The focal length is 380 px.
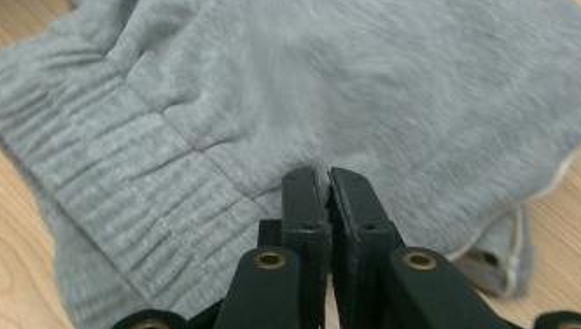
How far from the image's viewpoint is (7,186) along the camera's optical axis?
17.4cm

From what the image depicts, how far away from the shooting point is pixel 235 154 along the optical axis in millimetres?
140

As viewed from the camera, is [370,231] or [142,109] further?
[142,109]

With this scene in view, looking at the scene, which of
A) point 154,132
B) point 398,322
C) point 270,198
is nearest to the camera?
point 398,322

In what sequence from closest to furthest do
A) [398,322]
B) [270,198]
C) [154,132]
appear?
[398,322], [270,198], [154,132]

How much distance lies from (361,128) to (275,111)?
0.03 meters

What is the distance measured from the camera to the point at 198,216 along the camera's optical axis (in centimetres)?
12.5

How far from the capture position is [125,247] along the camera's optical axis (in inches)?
4.71

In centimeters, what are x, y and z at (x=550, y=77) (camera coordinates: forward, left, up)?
(14.4, -9.8, 3.3)

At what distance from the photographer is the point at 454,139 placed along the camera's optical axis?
0.452 feet

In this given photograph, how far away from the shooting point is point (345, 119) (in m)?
0.14

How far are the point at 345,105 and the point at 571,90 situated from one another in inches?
3.25

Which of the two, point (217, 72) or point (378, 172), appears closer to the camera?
point (378, 172)

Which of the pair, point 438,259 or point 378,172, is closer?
point 438,259

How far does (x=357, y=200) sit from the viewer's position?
0.286 ft

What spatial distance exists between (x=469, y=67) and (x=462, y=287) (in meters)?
0.12

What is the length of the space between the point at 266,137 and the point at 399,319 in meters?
0.09

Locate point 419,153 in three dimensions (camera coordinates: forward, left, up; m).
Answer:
(0.137, -0.046, 0.004)

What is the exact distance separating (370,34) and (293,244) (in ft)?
0.38

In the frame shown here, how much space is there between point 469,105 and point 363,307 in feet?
0.33

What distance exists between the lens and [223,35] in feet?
0.54

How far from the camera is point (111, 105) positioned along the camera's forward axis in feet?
0.52

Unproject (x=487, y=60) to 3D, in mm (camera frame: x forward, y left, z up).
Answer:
(156, -80, 42)
